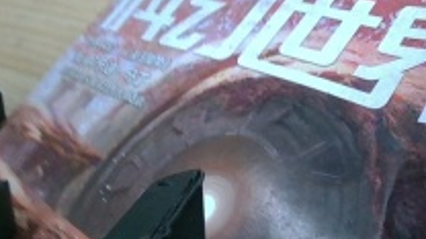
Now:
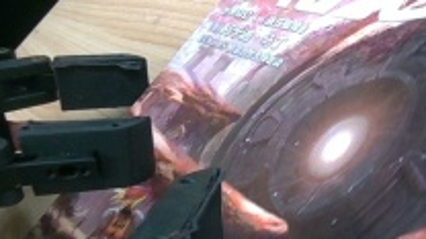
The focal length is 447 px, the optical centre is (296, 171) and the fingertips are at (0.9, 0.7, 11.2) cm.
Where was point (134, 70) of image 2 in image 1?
out of view
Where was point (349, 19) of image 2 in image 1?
[209, 58]
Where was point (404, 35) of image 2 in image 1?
[264, 92]
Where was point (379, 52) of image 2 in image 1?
[239, 103]
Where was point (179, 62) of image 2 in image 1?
[38, 94]
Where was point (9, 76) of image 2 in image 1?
out of view
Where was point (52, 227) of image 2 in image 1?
out of view
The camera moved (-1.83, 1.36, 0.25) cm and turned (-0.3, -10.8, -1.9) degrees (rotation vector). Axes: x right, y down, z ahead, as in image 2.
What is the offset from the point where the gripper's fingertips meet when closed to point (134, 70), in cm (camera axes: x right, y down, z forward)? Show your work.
In image 1: out of view, so can't triangulate
Depth ≈ 20.5 cm
Right of the camera = (x − centre x) × depth ÷ focal length = (134 − 296) × 20.5 ÷ 447 = -7.4 cm
Down from the camera = (y − centre y) × depth ÷ focal length = (70 − 171) × 20.5 ÷ 447 = -4.6 cm
From the fingertips = (right, down, depth) − fingertips = (-7.4, -4.6, 20.5) − (0.9, 0.7, 11.2) = (-8.3, -5.3, 9.3) cm
If I closed now, would that point be between the fingertips? no
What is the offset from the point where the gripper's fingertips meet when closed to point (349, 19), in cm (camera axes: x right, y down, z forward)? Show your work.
In image 1: (209, 58)
Lens distortion: small
Corrected for the turn = (209, 58) rotated by (0.3, 10.8, 1.9) degrees = (298, 56)
Disparity in x = 298 − 349 = -51 px
Pixels from centre = 298 − 296 = 2 px
Depth = (focal length × move right − pixels from centre × move ahead) ÷ disparity = (447 × (-1.83) − 2 × 0.25) ÷ (-51) = (-818.01 − 0.5) ÷ (-51) = -818.51 ÷ (-51) = 16.0 cm
Right of the camera = (x − centre x) × depth ÷ focal length = (349 − 296) × 16.0 ÷ 447 = 1.9 cm
Down from the camera = (y − centre y) × depth ÷ focal length = (19 − 171) × 16.0 ÷ 447 = -5.4 cm
From the fingertips = (right, down, depth) − fingertips = (1.9, -5.4, 16.0) − (0.9, 0.7, 11.2) = (1.0, -6.1, 4.8) cm
If I closed now, would that point be between the fingertips? no
